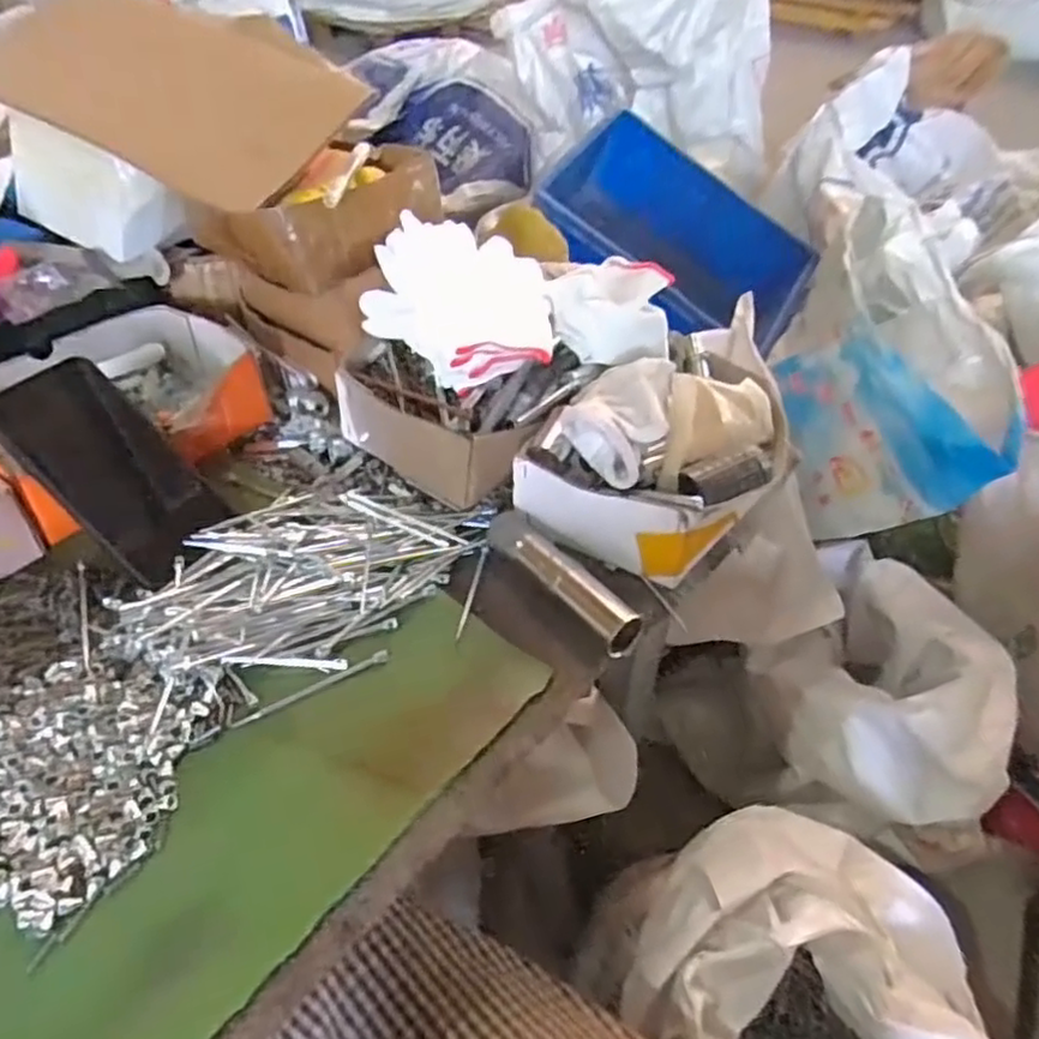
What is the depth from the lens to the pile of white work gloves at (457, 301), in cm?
56.7
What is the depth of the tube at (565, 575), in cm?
49.5
